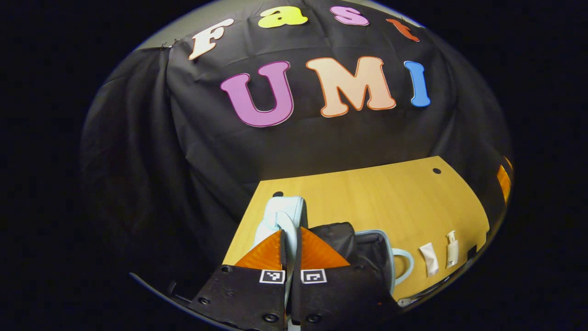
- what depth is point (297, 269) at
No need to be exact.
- 7 centimetres
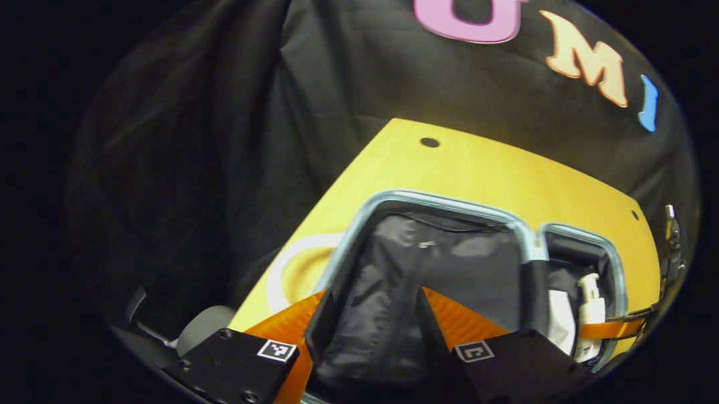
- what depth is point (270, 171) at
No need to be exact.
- 69 centimetres
